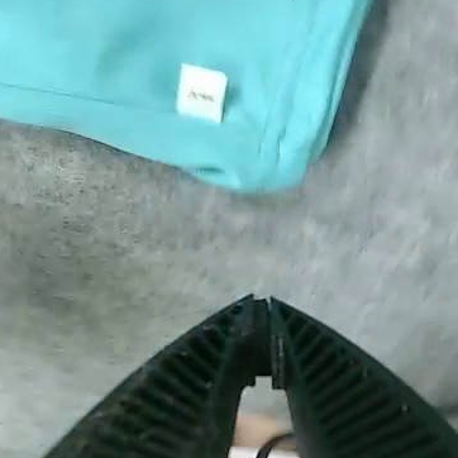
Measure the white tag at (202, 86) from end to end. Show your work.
Physical size: about 1.7 cm
Opposite edges: (198, 116), (205, 69)
Apparent size = sqrt((205 - 198)^2 + (116 - 69)^2) = 48 px
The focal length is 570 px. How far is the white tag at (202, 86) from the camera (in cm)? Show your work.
Depth = focal length * physical size / apparent size = 570 * 1.7 / 48 = 20.2 cm
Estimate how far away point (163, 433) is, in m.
0.091
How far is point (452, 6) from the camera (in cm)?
20.0
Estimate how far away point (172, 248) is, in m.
0.237
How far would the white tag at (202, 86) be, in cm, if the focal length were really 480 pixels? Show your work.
Depth = focal length * physical size / apparent size = 480 * 1.7 / 48 = 17.0 cm
